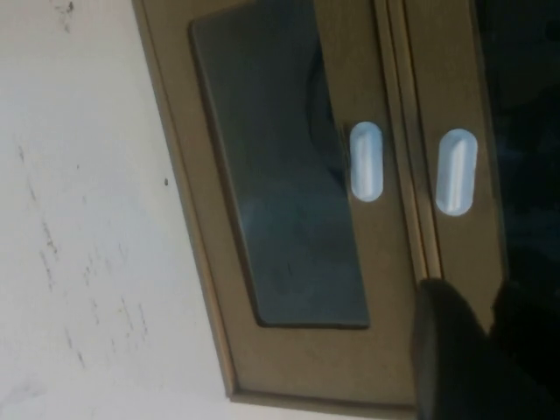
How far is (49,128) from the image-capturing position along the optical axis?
25.1 cm

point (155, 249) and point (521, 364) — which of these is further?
point (155, 249)

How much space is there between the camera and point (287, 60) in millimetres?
259

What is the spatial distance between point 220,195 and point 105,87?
85mm

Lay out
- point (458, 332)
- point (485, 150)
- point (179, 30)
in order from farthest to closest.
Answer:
1. point (179, 30)
2. point (485, 150)
3. point (458, 332)

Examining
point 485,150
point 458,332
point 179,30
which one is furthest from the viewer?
point 179,30

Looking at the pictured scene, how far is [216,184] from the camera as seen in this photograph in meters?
0.307

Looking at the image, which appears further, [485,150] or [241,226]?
[241,226]

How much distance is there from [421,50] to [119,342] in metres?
0.203

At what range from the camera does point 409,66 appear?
0.740ft

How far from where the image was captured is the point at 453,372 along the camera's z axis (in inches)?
2.99

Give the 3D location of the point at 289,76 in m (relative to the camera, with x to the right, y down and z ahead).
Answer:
(0.008, -0.069, 0.261)

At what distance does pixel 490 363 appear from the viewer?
79mm

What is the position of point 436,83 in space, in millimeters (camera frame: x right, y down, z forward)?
(69, -56, 224)

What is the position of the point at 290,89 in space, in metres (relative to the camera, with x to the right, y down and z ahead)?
(0.008, -0.063, 0.264)

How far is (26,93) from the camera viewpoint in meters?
0.242

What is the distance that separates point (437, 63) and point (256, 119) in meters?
0.097

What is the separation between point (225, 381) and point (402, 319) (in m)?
0.136

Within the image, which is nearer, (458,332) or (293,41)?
(458,332)

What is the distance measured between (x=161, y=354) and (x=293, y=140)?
142 mm

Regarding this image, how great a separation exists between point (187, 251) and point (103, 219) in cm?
6.7

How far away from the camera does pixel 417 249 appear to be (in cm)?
25.2

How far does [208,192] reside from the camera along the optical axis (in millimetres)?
312
